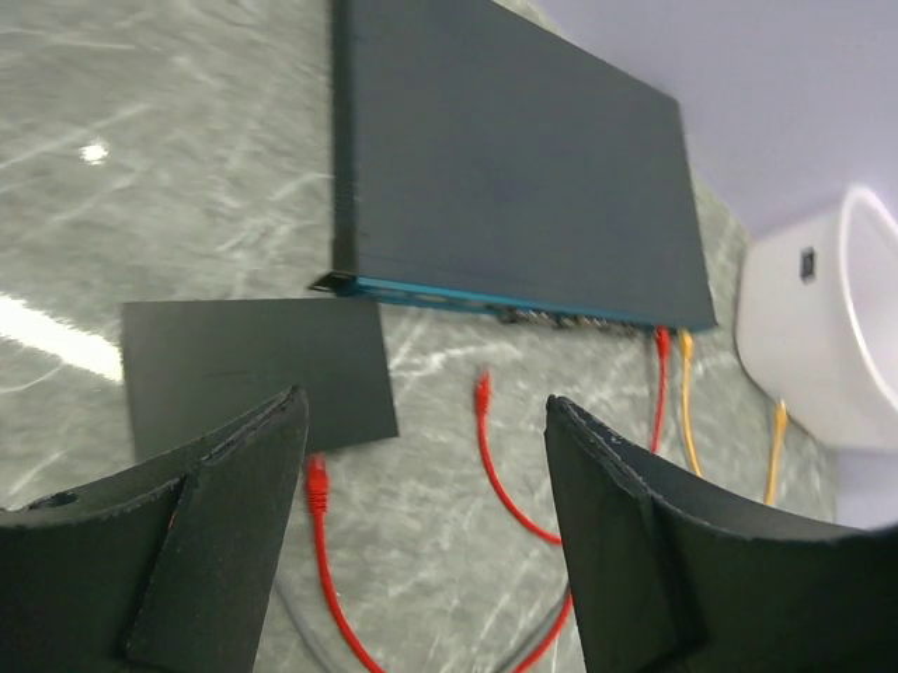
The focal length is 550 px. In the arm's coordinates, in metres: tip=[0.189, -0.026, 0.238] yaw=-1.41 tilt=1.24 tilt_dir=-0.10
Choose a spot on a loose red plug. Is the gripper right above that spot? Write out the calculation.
Loose red plug: pixel (481, 386)
Where the gripper would land: (209, 448)
Error right in the picture ≈ 0.200 m
Error up in the picture ≈ 0.060 m
Picture right, in the arm's axes = (cos(yaw), sin(yaw)) = (cos(-1.41), sin(-1.41)) = (0.160, -0.987)
Picture up, in the arm's axes = (-sin(yaw), cos(yaw)) = (0.987, 0.160)
Move = error right × picture right + error up × picture up = 0.200 × (0.160, -0.987) + 0.060 × (0.987, 0.160) = (0.091, -0.188) m
Goal = tip + move = (0.189, -0.026) + (0.091, -0.188) = (0.280, -0.214) m
Distance to move = √(0.091² + (-0.188)²) = 0.209 m
Lined up (within 0.02 m)? 0.209 ≥ 0.02, so no
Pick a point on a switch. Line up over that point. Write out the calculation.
Switch: pixel (505, 168)
Where the gripper would land: (209, 448)
Error right in the picture ≈ 0.197 m
Error up in the picture ≈ 0.242 m
Picture right, in the arm's axes = (cos(yaw), sin(yaw)) = (cos(-1.41), sin(-1.41)) = (0.160, -0.987)
Picture up, in the arm's axes = (-sin(yaw), cos(yaw)) = (0.987, 0.160)
Move = error right × picture right + error up × picture up = 0.197 × (0.160, -0.987) + 0.242 × (0.987, 0.160) = (0.270, -0.156) m
Goal = tip + move = (0.189, -0.026) + (0.270, -0.156) = (0.459, -0.182) m
Distance to move = √(0.270² + (-0.156)²) = 0.312 m
Lined up before the move (within 0.02 m)? 0.312 ≥ 0.02, so no
